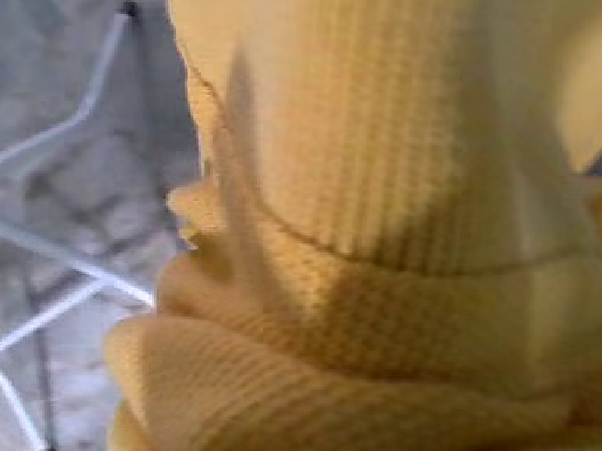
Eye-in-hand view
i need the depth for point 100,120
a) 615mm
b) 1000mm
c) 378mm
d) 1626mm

b)

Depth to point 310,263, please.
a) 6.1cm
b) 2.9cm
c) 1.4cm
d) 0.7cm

a)

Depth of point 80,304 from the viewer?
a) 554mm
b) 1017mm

b)

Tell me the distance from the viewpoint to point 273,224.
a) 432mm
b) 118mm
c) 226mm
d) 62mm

d)

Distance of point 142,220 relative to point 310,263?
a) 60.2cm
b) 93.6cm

b)

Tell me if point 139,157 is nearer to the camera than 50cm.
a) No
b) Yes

a)

